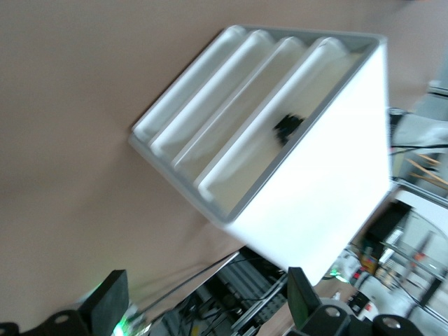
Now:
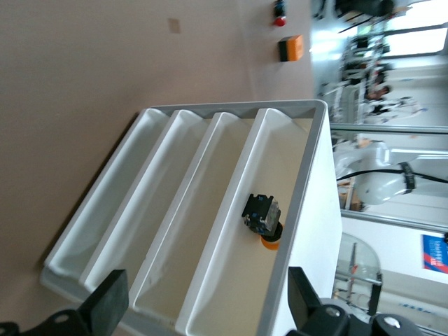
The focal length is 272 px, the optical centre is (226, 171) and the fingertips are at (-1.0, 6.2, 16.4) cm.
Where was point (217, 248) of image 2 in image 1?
[240, 141]
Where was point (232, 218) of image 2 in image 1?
[262, 125]
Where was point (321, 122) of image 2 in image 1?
[367, 58]
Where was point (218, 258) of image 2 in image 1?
[241, 150]
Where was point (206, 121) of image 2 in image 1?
[275, 43]
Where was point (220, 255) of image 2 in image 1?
[245, 149]
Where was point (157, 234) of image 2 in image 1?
[205, 124]
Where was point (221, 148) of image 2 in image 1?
[278, 70]
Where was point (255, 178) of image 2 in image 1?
[295, 101]
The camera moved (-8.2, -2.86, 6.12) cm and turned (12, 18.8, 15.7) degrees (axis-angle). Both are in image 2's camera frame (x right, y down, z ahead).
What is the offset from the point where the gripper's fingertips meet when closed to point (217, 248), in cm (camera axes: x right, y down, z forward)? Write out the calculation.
Match in image 1: (240, 141)
Lens distortion: small
With the camera's turn undone = (240, 141) rotated by (-12, -18.8, -15.7) degrees = (149, 208)
Parallax in x = 149 - 217 = -68 px
Pixels from centre = 149 - 226 = -77 px
Depth = (focal length × move right - pixels from centre × move ahead) / parallax = (272 × (-8.2) - (-77) × 6.12) / (-68) = (-2230.4 - (-471.24)) / (-68) = -1759.16 / (-68) = 25.9 cm
Right of the camera = (x - centre x) × depth / focal length = (217 - 226) × 25.9 / 272 = -0.9 cm
Down from the camera = (y - centre y) × depth / focal length = (248 - 171) × 25.9 / 272 = 7.3 cm
From the fingertips = (right, down, depth) - fingertips = (-0.9, 7.3, 25.9) - (-1.0, 6.2, 16.4) = (0.1, 1.1, 9.5) cm
Between the fingers? no
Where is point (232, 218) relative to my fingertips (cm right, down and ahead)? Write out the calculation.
Match in image 1: (262, 125)
Lens distortion: small
With the camera's turn undone = (262, 125) rotated by (-12, -18.8, -15.7) degrees = (167, 186)
Parallax in x = 167 - 232 = -65 px
Pixels from centre = 167 - 226 = -59 px
Depth = (focal length × move right - pixels from centre × move ahead) / parallax = (272 × (-8.2) - (-59) × 6.12) / (-65) = (-2230.4 - (-361.08)) / (-65) = -1869.32 / (-65) = 28.8 cm
Right of the camera = (x - centre x) × depth / focal length = (232 - 226) × 28.8 / 272 = 0.6 cm
Down from the camera = (y - centre y) × depth / focal length = (218 - 171) × 28.8 / 272 = 5.0 cm
From the fingertips = (right, down, depth) - fingertips = (0.6, 5.0, 28.8) - (-1.0, 6.2, 16.4) = (1.6, -1.2, 12.4) cm
Between the fingers? no
